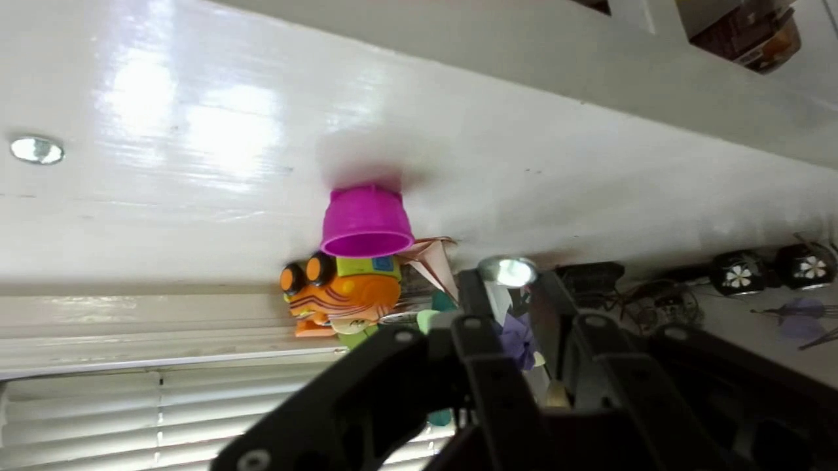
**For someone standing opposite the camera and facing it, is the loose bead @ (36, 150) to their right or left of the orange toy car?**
Right.

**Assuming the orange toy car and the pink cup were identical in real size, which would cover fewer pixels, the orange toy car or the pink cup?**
The orange toy car.

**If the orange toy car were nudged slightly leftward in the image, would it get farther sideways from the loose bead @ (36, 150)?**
No.

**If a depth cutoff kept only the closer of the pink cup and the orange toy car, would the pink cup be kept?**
Yes.

